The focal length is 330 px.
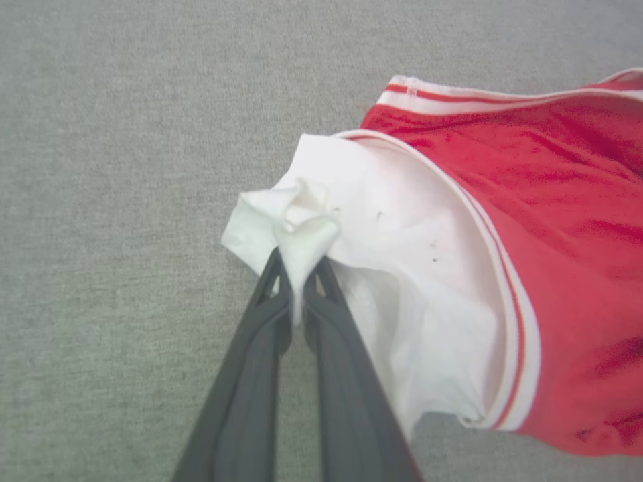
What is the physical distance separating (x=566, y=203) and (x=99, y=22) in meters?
0.31

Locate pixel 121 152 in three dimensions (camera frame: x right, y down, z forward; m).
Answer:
(-0.103, -0.045, 0.163)

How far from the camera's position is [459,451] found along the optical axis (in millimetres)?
142

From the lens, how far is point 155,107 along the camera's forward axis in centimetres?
17.7

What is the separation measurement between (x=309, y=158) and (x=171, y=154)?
7.8 cm

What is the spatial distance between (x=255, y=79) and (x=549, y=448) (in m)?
0.24

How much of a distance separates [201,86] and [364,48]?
0.11 m

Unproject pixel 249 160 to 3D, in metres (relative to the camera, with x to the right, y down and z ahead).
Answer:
(-0.038, -0.042, 0.170)

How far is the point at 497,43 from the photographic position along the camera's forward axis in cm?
24.0

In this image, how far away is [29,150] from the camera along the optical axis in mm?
157

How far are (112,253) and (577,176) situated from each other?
0.800 feet

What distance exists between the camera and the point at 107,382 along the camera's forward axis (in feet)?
0.42

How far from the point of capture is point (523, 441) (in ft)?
0.48

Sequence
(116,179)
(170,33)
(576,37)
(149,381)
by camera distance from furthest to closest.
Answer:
1. (576,37)
2. (170,33)
3. (116,179)
4. (149,381)

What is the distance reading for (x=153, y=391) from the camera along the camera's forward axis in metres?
0.13

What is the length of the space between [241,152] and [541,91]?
207mm

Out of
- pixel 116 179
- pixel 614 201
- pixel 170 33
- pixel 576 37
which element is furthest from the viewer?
pixel 576 37

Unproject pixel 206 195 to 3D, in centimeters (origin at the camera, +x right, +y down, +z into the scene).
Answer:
(-5.7, -2.3, 16.0)

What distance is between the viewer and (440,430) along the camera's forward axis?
143mm

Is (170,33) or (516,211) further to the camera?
(170,33)

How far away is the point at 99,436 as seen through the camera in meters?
0.12

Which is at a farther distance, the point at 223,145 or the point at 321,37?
the point at 321,37

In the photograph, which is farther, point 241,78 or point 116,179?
point 241,78
